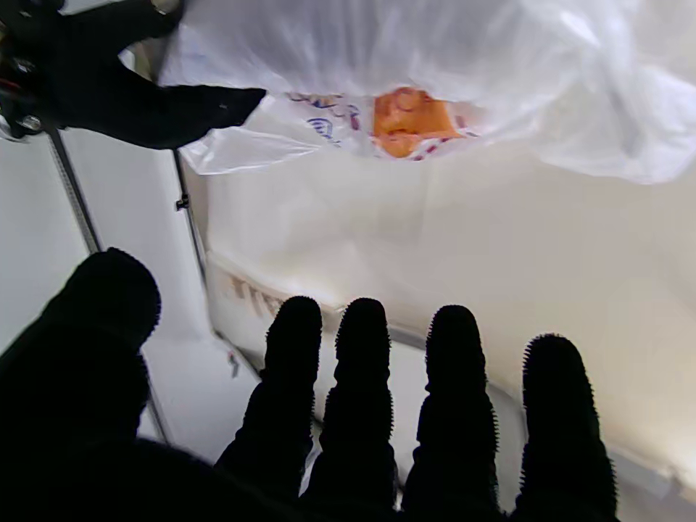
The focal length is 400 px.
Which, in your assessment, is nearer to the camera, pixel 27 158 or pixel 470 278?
pixel 470 278

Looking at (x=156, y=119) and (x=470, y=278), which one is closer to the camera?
(x=156, y=119)

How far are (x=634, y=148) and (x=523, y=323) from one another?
0.671 ft

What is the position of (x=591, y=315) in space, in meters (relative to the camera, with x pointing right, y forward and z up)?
(0.246, 0.430, -0.056)

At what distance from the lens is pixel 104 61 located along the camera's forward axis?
0.661ft

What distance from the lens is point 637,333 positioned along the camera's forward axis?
411 millimetres

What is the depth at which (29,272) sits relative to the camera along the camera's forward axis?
3.321 ft

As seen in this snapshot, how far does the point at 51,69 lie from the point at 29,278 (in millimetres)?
1101

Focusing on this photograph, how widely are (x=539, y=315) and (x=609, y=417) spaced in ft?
0.41

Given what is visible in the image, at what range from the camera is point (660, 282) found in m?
0.39

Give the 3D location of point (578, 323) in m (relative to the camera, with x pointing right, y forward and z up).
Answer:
(0.239, 0.439, -0.066)

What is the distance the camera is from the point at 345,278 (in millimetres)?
639

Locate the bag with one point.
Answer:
[420,72]

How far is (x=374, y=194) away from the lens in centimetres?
55.5

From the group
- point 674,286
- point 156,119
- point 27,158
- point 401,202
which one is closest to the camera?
point 156,119

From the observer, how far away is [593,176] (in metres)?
0.40

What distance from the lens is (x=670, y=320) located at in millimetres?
394

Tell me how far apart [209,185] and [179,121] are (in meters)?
0.58
